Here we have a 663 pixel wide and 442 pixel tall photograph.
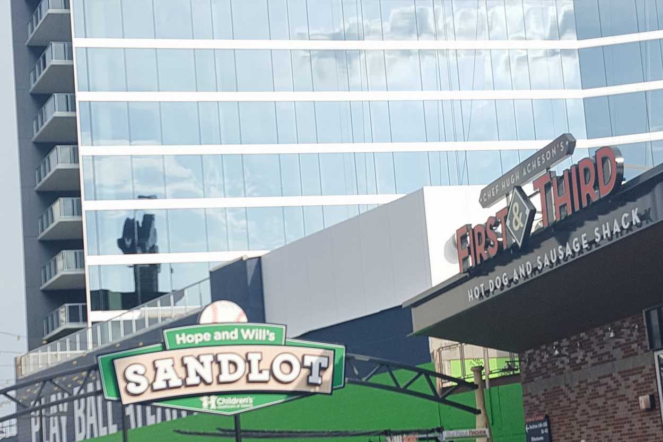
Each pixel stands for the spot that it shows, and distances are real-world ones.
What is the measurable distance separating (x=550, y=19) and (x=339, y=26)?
12317 millimetres

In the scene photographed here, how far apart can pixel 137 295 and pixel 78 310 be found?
5.85 meters

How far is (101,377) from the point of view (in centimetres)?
2272

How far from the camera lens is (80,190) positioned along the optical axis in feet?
208

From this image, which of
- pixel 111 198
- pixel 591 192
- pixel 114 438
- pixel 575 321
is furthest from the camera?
pixel 111 198

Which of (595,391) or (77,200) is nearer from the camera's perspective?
(595,391)

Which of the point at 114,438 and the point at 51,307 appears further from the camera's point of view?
the point at 51,307

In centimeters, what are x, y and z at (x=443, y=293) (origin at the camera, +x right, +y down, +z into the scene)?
(218, 140, 2350)

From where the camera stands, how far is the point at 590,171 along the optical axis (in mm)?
17844

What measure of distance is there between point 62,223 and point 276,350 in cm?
4255

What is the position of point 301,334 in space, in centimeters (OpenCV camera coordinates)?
(-89, 338, 3606)

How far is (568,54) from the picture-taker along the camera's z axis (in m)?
66.2

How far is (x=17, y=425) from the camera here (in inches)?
2031

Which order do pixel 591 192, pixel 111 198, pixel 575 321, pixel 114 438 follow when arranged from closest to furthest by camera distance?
pixel 591 192 < pixel 575 321 < pixel 114 438 < pixel 111 198

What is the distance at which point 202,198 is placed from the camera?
59531 millimetres

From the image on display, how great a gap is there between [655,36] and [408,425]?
44.5 m

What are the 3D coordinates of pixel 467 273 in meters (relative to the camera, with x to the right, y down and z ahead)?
(2.47, 0.96, 22.00)

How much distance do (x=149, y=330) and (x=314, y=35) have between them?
2264 centimetres

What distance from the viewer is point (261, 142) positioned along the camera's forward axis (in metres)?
60.1

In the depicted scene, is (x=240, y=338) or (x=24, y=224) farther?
(x=24, y=224)

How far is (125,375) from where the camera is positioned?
2277 centimetres

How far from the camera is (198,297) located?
43.8 meters

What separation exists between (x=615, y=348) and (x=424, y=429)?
15.7 ft
